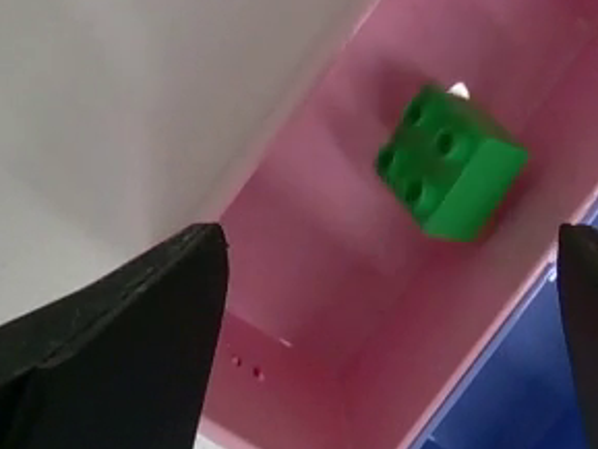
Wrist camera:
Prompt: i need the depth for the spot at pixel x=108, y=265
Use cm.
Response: 26.3 centimetres

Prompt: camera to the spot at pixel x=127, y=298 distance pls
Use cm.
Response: 11.1 centimetres

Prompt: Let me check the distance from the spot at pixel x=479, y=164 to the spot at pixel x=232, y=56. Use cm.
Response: 8.3 centimetres

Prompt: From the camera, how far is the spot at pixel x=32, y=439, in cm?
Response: 8.2 centimetres

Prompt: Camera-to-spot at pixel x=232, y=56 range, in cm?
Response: 24.9 centimetres

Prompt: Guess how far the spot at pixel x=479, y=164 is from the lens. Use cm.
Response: 22.0 centimetres

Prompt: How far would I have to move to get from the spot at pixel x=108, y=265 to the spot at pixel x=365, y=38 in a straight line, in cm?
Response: 10.6 centimetres

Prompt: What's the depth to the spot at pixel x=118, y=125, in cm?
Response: 25.3 centimetres

